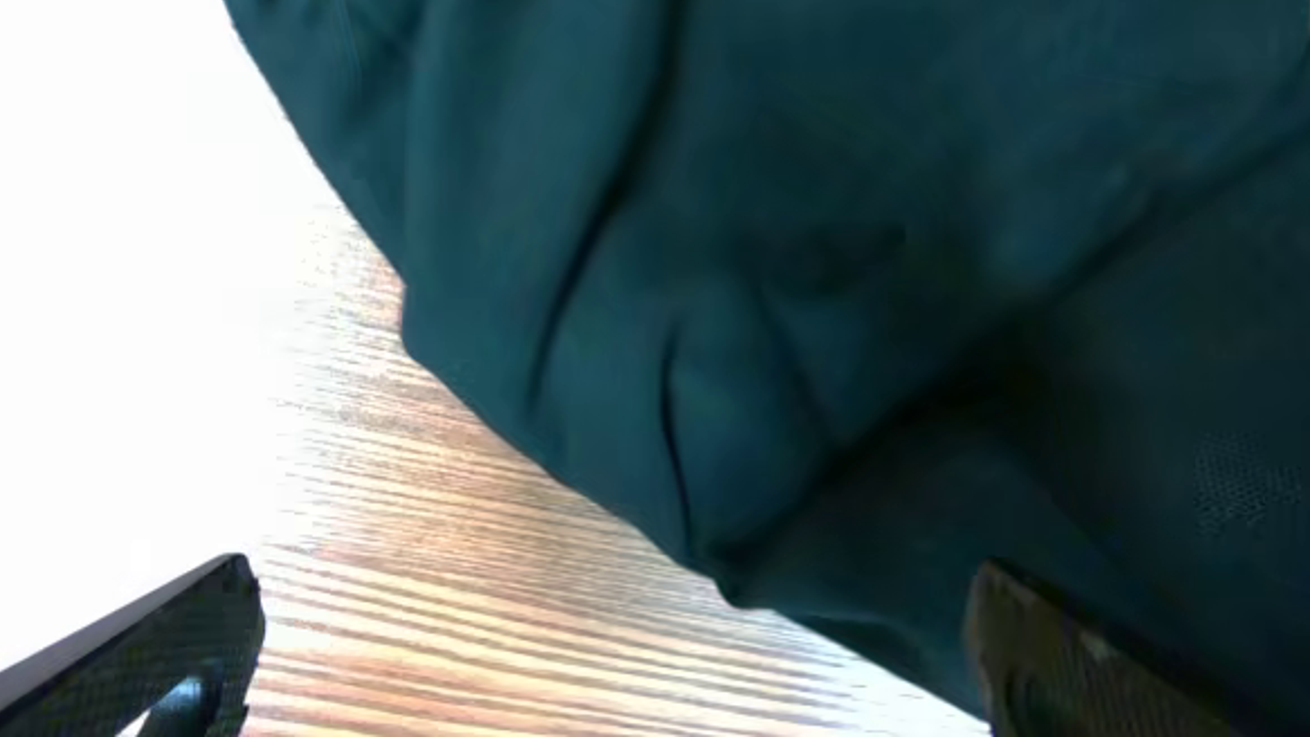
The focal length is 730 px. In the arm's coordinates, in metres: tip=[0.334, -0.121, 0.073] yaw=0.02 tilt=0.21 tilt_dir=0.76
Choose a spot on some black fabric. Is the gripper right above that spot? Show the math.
Black fabric: at (839, 205)
Where the gripper would land: (562, 372)
Offset right in the image ≈ 0.065 m
Offset up in the image ≈ 0.038 m
Image right, in the arm's axes = (cos(yaw), sin(yaw)) = (cos(0.02), sin(0.02)) = (1.000, 0.020)
Image up, in the arm's axes = (-sin(yaw), cos(yaw)) = (-0.020, 1.000)
Move = offset right × image right + offset up × image up = 0.065 × (1.000, 0.020) + 0.038 × (-0.020, 1.000) = (0.064, 0.039) m
Target = tip + move = (0.334, -0.121) + (0.064, 0.039) = (0.398, -0.082) m
Distance to move = √(0.064² + 0.039²) = 0.075 m
Lined up (within 0.02 m)? 0.075 ≥ 0.02, so no
